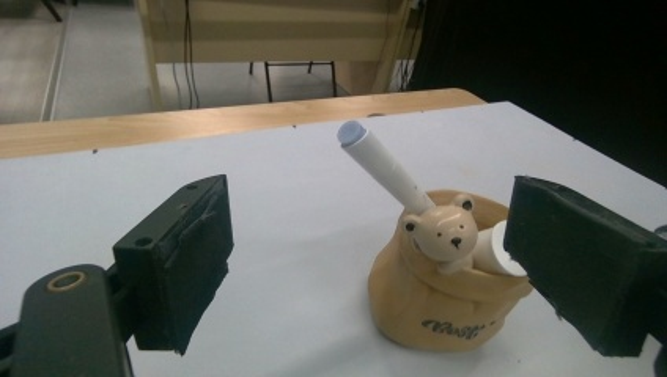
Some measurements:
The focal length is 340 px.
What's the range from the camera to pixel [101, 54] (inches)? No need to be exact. About 88 in.
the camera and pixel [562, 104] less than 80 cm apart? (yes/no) no
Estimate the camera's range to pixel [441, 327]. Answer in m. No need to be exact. Around 0.19 m.
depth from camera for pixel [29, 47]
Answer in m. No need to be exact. Looks like 2.15 m.
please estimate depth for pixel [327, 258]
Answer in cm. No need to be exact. It's roughly 26 cm from the lens.
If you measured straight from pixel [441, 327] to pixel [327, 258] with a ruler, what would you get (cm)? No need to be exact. roughly 10 cm
